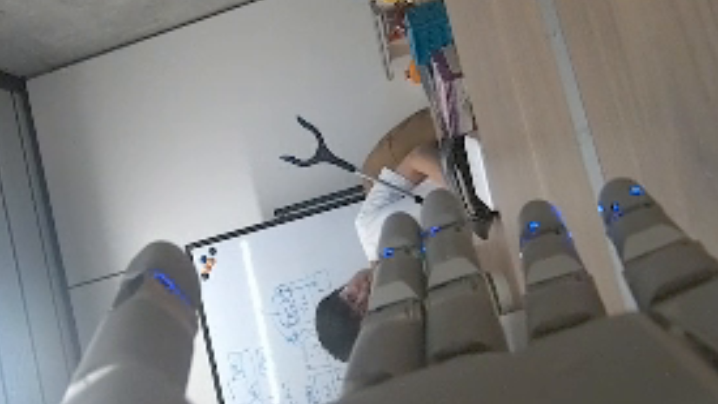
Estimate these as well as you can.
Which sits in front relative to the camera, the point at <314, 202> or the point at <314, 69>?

the point at <314, 202>

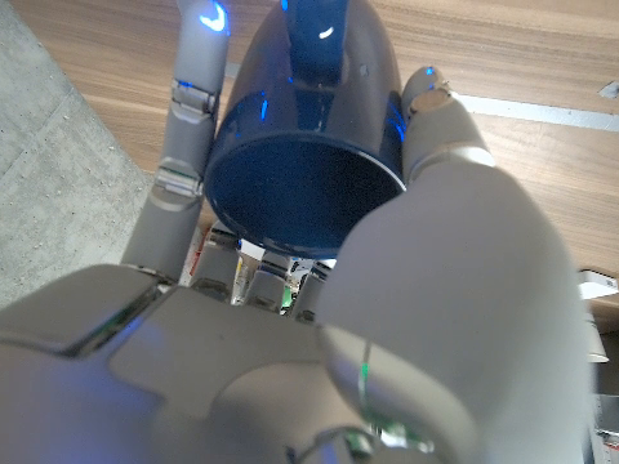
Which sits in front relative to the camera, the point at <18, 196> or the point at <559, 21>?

the point at <559, 21>

